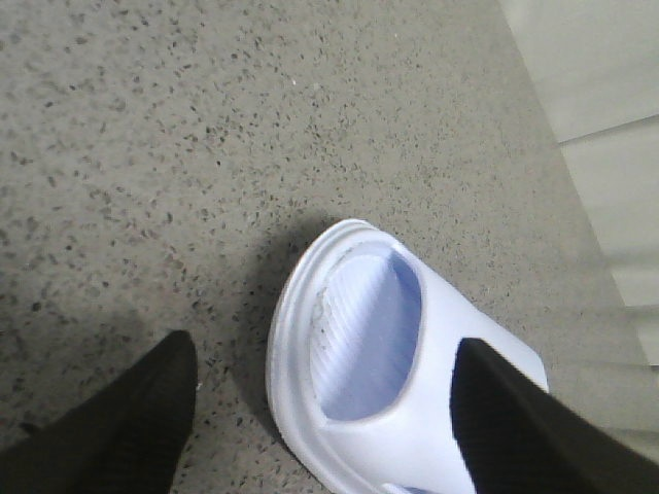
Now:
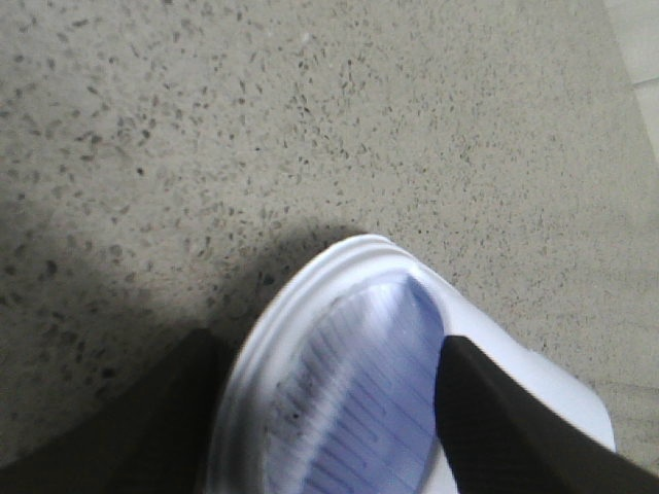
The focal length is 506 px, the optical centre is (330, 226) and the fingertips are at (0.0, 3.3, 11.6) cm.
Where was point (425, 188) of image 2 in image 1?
[399, 201]
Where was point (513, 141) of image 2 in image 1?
[463, 175]
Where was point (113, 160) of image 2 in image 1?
[204, 153]
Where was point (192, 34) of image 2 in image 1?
[248, 78]
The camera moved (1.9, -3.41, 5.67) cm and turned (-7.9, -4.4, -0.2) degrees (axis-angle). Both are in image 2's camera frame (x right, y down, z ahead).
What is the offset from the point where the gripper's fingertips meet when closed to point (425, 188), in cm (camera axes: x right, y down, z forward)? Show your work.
Match in image 1: (399, 201)
Lens distortion: small
With the camera's turn undone = (399, 201) rotated by (7.9, 4.4, 0.2) degrees = (441, 130)
Shift in y = 130 − 188 = -58 px
Pixels from centre = 130 − 226 = -96 px
Depth = (focal length × move down − pixels from centre × move ahead) ÷ shift = (506 × (-3.41) − (-96) × 5.67) ÷ (-58) = (-1725.46 − (-544.32)) ÷ (-58) = -1181.14 ÷ (-58) = 20.4 cm
Right of the camera = (x − centre x) × depth ÷ focal length = (425 − 330) × 20.4 ÷ 506 = 3.8 cm
Down from the camera = (y − centre y) × depth ÷ focal length = (188 − 226) × 20.4 ÷ 506 = -1.5 cm
From the fingertips = (right, down, depth) − fingertips = (3.8, -1.5, 20.4) − (0.0, 3.3, 11.6) = (3.8, -4.8, 8.8) cm
Would closing now pinch that exact spot? no
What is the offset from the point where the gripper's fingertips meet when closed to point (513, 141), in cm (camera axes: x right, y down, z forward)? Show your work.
Match in image 1: (463, 175)
Lens distortion: small
With the camera's turn undone = (463, 175) rotated by (7.9, 4.4, 0.2) degrees = (510, 101)
Shift in y = 101 − 141 = -40 px
Pixels from centre = 101 − 226 = -125 px
Depth = (focal length × move down − pixels from centre × move ahead) ÷ shift = (506 × (-3.41) − (-125) × 5.67) ÷ (-40) = (-1725.46 − (-708.75)) ÷ (-40) = -1016.71 ÷ (-40) = 25.4 cm
Right of the camera = (x − centre x) × depth ÷ focal length = (513 − 330) × 25.4 ÷ 506 = 9.2 cm
Down from the camera = (y − centre y) × depth ÷ focal length = (141 − 226) × 25.4 ÷ 506 = -4.3 cm
From the fingertips = (right, down, depth) − fingertips = (9.2, -4.3, 25.4) − (0.0, 3.3, 11.6) = (9.2, -7.6, 13.8) cm
Would closing now pinch that exact spot? no
